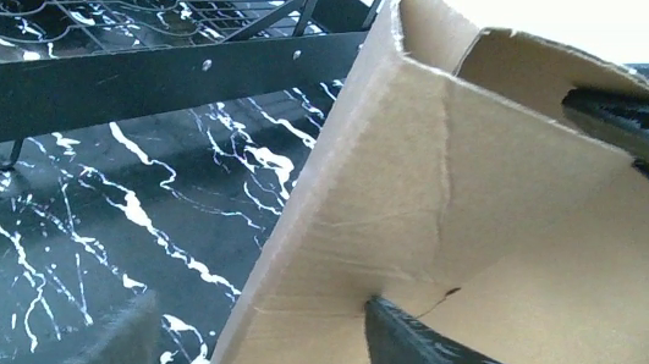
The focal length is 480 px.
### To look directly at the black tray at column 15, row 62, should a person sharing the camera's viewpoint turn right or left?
left

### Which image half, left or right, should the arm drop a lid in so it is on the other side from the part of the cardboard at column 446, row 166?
left

